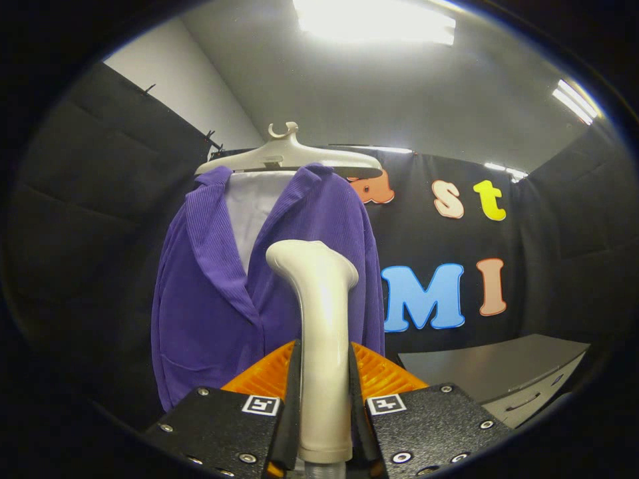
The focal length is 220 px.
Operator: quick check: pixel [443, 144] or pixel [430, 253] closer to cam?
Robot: pixel [430, 253]
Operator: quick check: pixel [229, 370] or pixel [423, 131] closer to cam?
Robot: pixel [229, 370]
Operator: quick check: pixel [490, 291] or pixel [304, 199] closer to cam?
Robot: pixel [304, 199]
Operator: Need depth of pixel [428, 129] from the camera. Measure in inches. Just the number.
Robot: 82.1
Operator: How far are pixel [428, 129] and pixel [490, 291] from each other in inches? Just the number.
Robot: 91.9
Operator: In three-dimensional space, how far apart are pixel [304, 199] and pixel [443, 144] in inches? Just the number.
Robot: 114.2
